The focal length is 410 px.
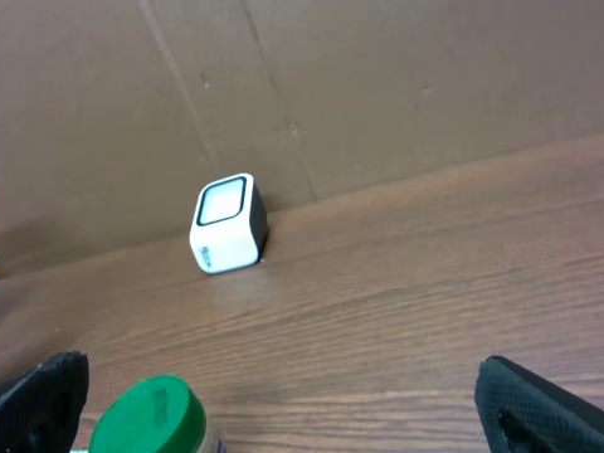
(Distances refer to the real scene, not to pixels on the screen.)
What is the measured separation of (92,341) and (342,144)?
432mm

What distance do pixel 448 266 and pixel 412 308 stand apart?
0.215ft

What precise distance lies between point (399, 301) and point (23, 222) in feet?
2.674

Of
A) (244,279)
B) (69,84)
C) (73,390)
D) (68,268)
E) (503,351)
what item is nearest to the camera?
(73,390)

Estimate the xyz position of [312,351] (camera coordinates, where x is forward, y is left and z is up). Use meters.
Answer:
(0.363, -0.009, -0.111)

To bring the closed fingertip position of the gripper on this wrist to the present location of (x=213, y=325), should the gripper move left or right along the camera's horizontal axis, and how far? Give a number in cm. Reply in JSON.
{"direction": "left", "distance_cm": 9.4}

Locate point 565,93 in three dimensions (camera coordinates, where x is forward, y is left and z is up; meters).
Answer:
(0.511, -0.323, 0.163)

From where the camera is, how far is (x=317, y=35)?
532 mm

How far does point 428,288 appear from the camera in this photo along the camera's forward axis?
38.4cm

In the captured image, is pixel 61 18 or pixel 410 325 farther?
pixel 61 18

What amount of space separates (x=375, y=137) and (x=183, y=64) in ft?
0.981

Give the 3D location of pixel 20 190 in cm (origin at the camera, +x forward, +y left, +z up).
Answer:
(78.4, 56.1, 7.1)

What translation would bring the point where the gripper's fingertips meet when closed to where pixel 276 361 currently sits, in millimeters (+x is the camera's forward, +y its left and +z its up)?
(272, 19, -87)

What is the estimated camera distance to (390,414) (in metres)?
0.284

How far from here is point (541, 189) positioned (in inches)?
18.17

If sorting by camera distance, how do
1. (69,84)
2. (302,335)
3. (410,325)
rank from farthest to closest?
1. (69,84)
2. (302,335)
3. (410,325)

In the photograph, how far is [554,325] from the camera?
11.91 inches

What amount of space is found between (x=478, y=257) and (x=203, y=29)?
1.499 ft

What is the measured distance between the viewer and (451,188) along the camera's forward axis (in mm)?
536

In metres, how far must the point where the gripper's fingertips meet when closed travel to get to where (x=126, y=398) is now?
0.215

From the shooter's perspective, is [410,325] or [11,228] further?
[11,228]

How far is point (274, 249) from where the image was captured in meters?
0.553

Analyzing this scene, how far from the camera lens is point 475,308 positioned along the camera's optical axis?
0.343 meters

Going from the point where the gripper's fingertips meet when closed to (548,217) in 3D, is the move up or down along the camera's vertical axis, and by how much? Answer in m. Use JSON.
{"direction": "up", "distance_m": 0.044}

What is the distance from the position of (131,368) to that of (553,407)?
443 millimetres

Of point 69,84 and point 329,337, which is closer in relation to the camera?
point 329,337

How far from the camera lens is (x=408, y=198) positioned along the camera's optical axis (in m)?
0.553
